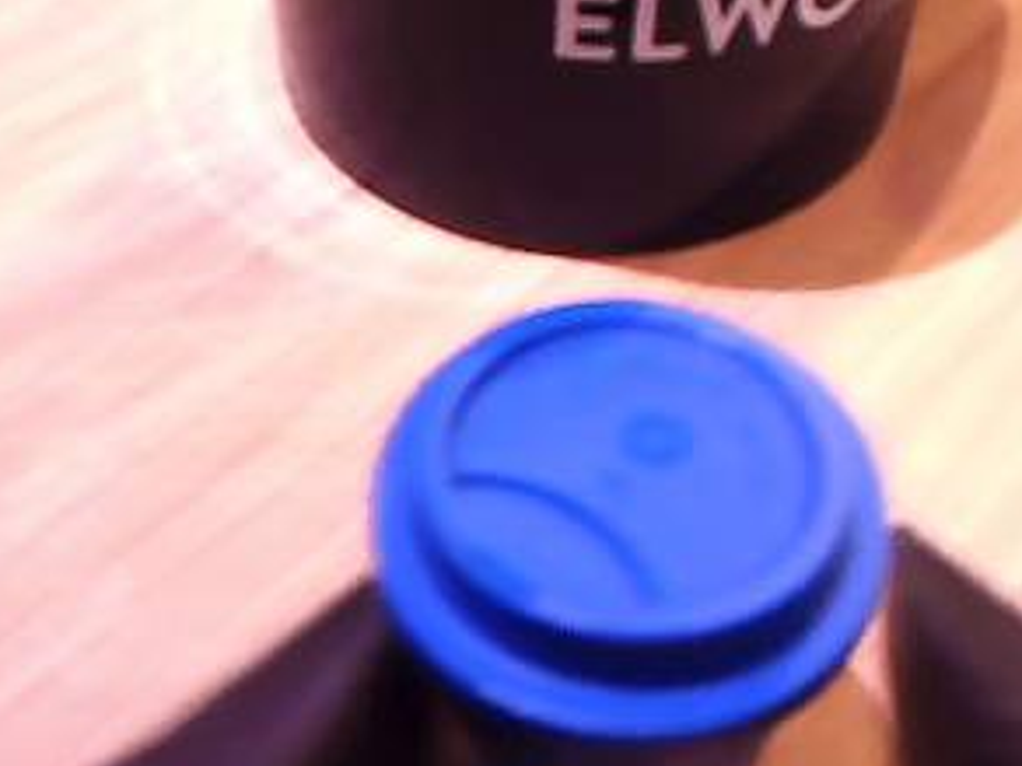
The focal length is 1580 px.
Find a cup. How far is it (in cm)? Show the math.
Pixel: (631, 533)
Endpoints: (431, 668), (872, 473)
Size in the image = sqrt((872 - 431)^2 + (668 - 473)^2) = 482 px
True size ≈ 3.3 cm
Depth = focal length * true size / size in the image = 1580 * 3.3 / 482 = 10.8 cm
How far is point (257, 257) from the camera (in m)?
0.18
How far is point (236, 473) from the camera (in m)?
0.16
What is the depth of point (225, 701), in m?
0.10
